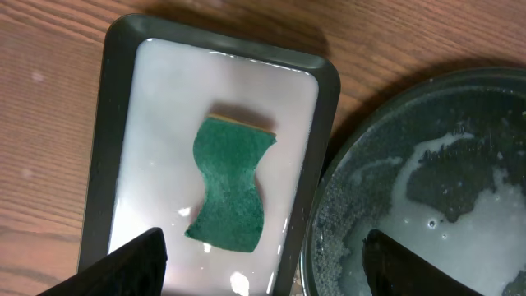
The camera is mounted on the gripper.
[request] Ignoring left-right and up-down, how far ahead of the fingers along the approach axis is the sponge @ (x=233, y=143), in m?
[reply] 0.136 meters
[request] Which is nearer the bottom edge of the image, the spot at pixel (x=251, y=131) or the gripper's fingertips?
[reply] the gripper's fingertips
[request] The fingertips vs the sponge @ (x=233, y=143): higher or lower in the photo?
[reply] lower
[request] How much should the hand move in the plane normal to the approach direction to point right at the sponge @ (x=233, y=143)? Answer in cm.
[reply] 2.7 centimeters left and 2.4 centimeters down
